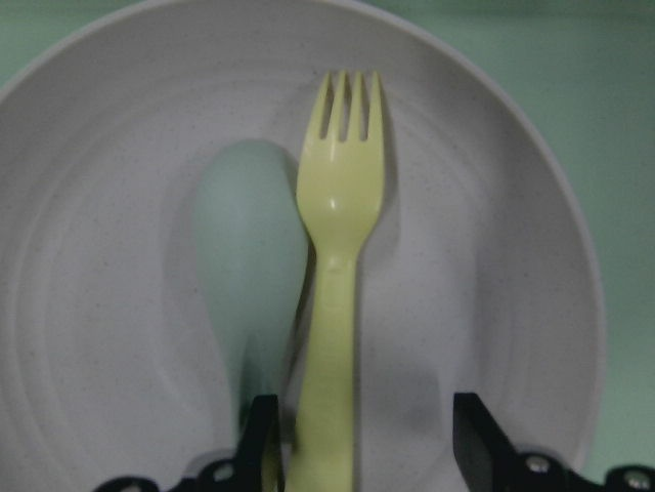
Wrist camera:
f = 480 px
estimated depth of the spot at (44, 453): 160 mm
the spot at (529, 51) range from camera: 161 mm
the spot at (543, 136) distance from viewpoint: 160 mm
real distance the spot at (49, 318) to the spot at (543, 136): 178 mm
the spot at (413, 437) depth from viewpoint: 160 mm
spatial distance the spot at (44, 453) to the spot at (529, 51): 214 mm
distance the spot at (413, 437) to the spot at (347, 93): 115 mm
